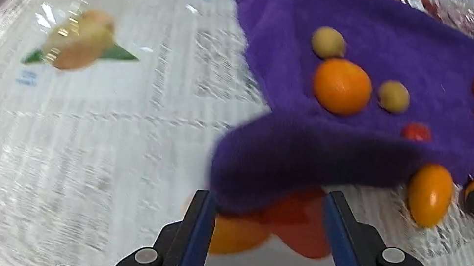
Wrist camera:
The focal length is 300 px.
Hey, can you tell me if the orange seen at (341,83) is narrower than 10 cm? Yes
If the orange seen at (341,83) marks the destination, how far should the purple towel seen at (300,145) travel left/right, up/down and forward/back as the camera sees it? Right by 3.2 cm; up by 3.6 cm; forward by 4.6 cm
